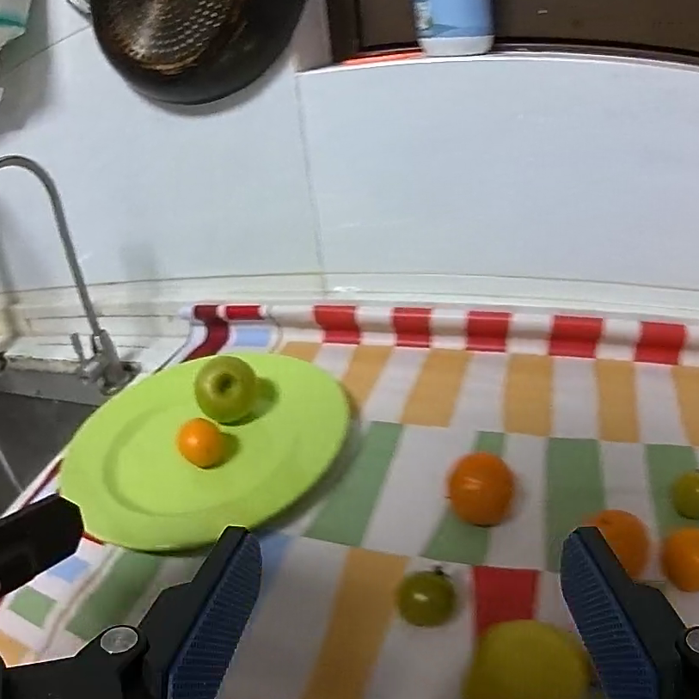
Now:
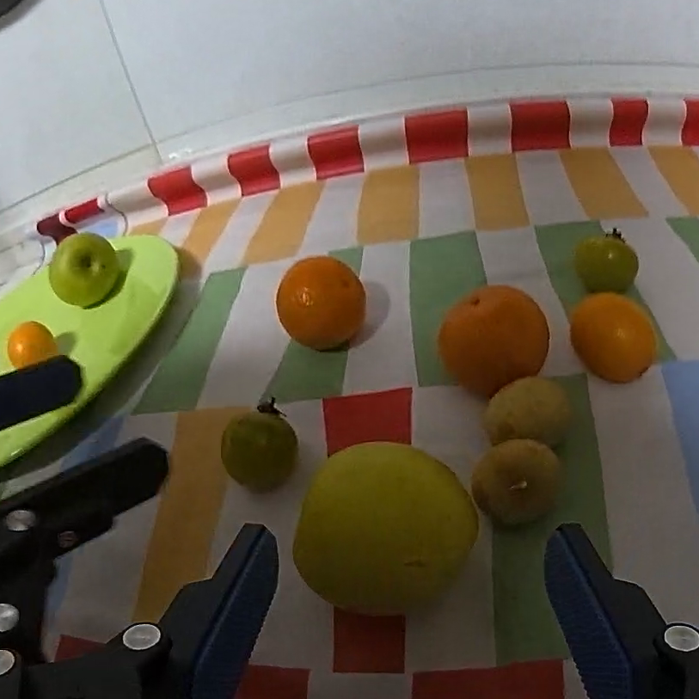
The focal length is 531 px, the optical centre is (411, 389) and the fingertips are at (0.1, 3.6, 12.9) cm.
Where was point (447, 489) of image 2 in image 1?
[572, 656]
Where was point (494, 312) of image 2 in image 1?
[615, 533]
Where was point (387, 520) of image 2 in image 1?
[540, 675]
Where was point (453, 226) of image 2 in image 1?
[581, 431]
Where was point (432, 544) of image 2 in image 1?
[560, 692]
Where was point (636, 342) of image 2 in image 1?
out of view
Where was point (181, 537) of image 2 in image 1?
[346, 649]
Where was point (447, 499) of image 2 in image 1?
[571, 663]
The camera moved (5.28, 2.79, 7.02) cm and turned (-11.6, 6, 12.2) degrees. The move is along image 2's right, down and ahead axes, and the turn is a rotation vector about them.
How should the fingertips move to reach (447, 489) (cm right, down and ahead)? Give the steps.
Match in image 1: (572, 656)
Lens distortion: too large to triangulate
Depth by eye ≈ 13.5 cm
Right of the camera = (x − centre x) × depth ÷ focal length = (447 − 411) × 13.5 ÷ 531 = 0.9 cm
Down from the camera = (y − centre y) × depth ÷ focal length = (489 − 389) × 13.5 ÷ 531 = 2.5 cm
Offset = (right, down, depth) − fingertips = (0.9, 2.5, 13.5) − (0.1, 3.6, 12.9) = (0.8, -1.1, 0.6) cm
Between the fingers? maybe
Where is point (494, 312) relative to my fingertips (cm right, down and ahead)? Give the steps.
Match in image 1: (615, 533)
Lens distortion: too large to triangulate
Depth by eye ≈ 18.6 cm
Right of the camera = (x − centre x) × depth ÷ focal length = (494 − 411) × 18.6 ÷ 531 = 2.9 cm
Down from the camera = (y − centre y) × depth ÷ focal length = (312 − 389) × 18.6 ÷ 531 = -2.7 cm
Offset = (right, down, depth) − fingertips = (2.9, -2.7, 18.6) − (0.1, 3.6, 12.9) = (2.8, -6.3, 5.7) cm
Between the fingers? no
